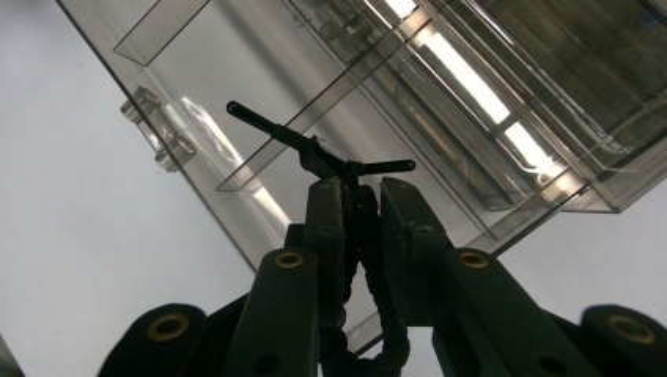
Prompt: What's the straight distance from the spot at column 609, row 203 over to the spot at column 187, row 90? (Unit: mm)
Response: About 219 mm.

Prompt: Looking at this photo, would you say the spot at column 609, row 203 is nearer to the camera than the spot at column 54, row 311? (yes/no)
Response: Yes.

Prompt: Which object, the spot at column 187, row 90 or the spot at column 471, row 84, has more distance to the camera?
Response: The spot at column 187, row 90.

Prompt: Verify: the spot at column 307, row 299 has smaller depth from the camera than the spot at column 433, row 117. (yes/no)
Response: Yes.

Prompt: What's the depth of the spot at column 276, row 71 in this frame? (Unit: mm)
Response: About 208 mm.

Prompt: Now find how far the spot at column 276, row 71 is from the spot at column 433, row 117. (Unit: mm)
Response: About 97 mm.

